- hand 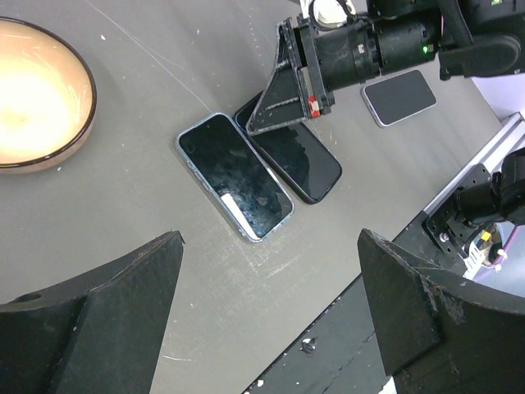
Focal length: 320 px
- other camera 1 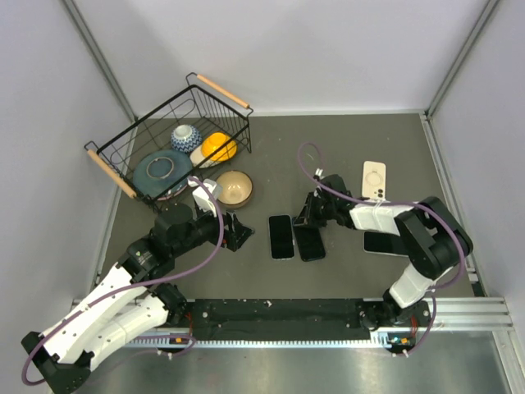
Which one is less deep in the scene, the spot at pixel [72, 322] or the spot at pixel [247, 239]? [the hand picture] spot at pixel [72, 322]
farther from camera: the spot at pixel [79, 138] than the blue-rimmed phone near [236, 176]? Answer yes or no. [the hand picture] no
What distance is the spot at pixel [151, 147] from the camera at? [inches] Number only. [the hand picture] 13.7
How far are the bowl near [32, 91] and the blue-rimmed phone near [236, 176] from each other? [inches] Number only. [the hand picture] 8.3
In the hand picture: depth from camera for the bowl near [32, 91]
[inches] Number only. 11.7
